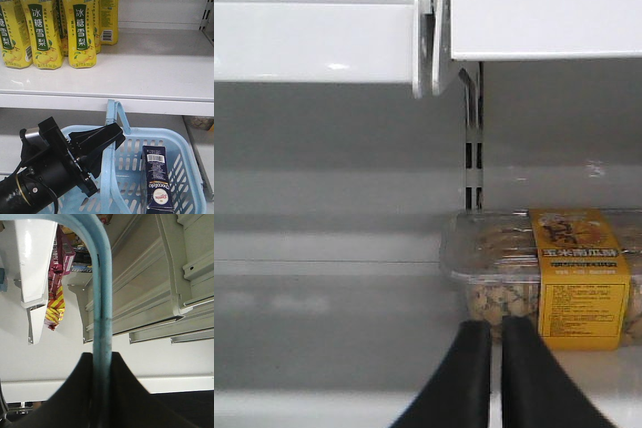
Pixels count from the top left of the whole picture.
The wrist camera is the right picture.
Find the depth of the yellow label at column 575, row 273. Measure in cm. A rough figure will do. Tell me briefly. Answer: About 45 centimeters.
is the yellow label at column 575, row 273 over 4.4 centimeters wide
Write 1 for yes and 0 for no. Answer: 1
